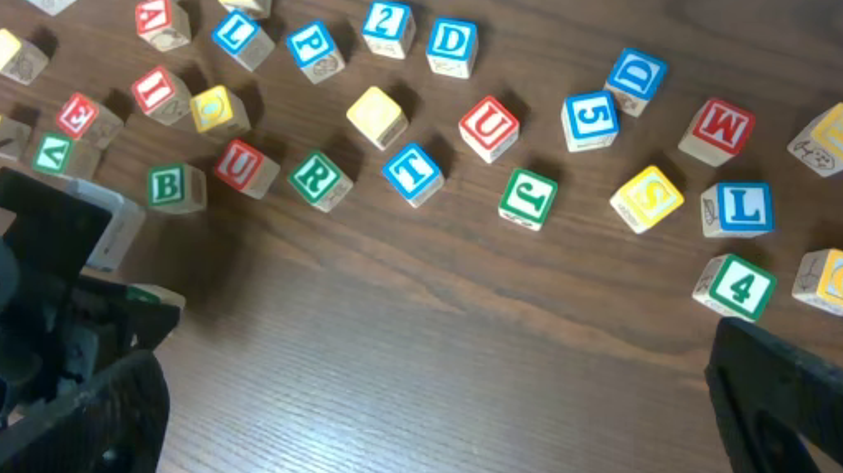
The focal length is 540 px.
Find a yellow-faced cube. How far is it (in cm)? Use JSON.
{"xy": [647, 196], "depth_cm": 33.4}
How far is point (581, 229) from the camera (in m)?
0.365
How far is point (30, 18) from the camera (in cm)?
48.7
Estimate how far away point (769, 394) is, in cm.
7.8
